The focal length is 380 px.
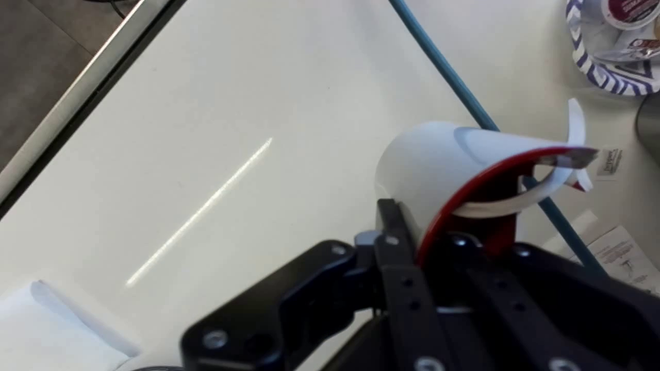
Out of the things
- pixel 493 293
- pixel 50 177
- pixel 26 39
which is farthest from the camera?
pixel 26 39

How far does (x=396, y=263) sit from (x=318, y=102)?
0.265 meters

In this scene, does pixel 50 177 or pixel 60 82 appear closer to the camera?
pixel 50 177

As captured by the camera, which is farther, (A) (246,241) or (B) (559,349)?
(A) (246,241)

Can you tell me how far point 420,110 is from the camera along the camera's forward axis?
36.3 centimetres

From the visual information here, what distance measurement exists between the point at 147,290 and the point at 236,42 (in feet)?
0.899

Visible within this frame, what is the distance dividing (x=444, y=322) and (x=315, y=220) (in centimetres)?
30.7

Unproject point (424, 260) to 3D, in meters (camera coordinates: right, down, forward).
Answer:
(0.031, 0.025, 0.128)

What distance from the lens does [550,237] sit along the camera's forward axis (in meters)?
0.423

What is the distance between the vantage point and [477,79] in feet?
1.169

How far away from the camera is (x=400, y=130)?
0.368m

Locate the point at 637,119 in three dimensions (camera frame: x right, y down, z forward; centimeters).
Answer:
(30.8, -6.8, 38.3)

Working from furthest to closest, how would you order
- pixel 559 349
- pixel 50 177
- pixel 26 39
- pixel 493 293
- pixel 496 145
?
1. pixel 26 39
2. pixel 50 177
3. pixel 496 145
4. pixel 493 293
5. pixel 559 349

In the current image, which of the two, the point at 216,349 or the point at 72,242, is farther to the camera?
the point at 72,242

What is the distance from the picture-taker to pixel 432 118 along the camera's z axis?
0.366 m

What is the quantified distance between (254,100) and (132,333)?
29.5cm

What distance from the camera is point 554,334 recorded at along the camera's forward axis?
77 mm

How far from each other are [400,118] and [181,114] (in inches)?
8.04

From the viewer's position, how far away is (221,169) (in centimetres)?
36.7

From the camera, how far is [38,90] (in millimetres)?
1131

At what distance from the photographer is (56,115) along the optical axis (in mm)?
339

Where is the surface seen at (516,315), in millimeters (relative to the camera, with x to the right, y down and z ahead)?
(41, 29, 85)

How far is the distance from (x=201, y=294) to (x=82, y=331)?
0.132m
